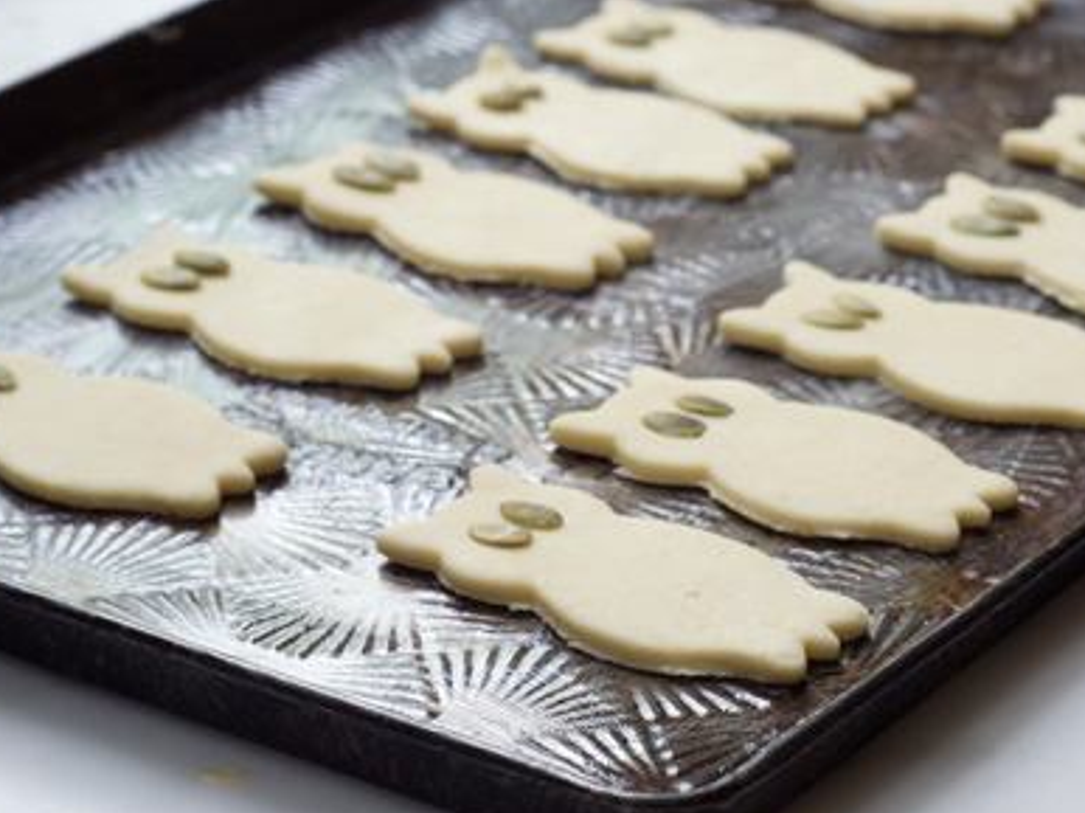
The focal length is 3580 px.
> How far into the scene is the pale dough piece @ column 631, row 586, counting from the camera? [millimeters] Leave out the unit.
630
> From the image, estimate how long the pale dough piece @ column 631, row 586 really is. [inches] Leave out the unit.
3.3
